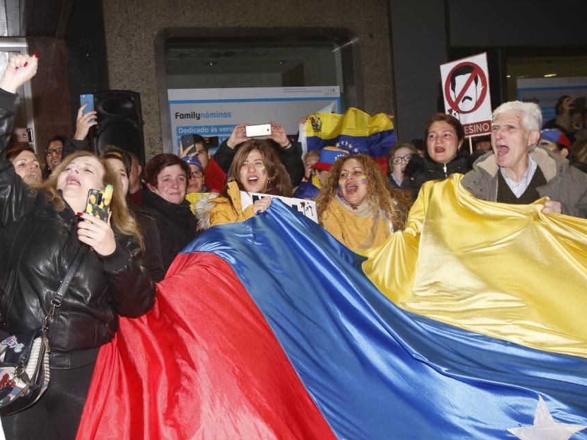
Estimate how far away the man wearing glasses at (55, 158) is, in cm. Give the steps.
Opposite edges: (55, 135), (47, 176)
Actual size ≈ 35.6 cm
Size in pixels = √((55 - 47)² + (176 - 135)²) = 42 px
Focal length ≈ 690 px
Depth = focal length × actual size / size in pixels = 690 × 35.6 / 42 = 584.9 cm
